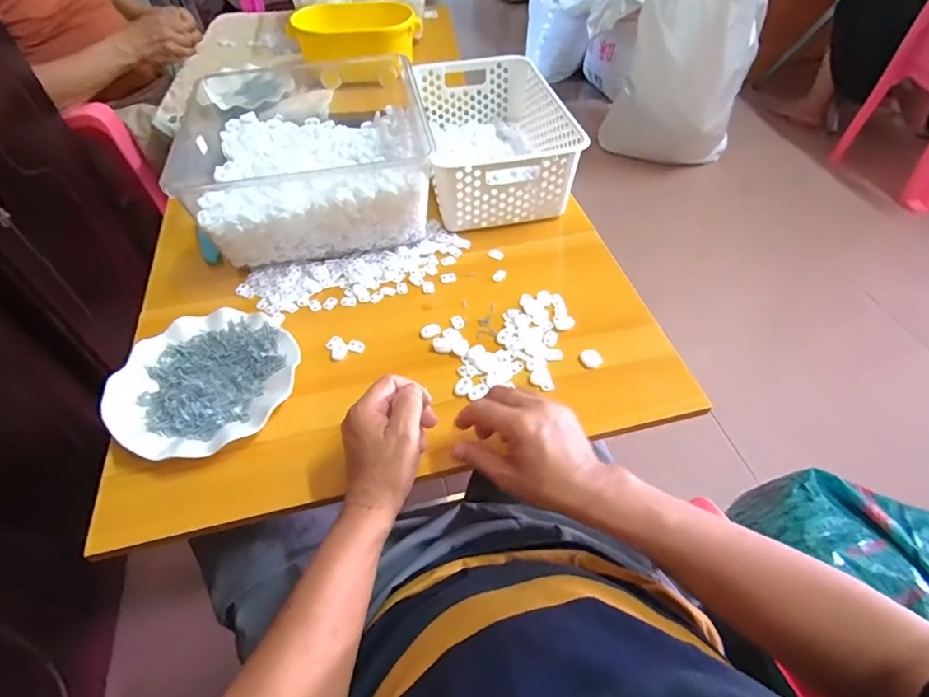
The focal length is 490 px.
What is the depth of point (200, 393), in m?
0.514
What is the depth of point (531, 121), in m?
0.686
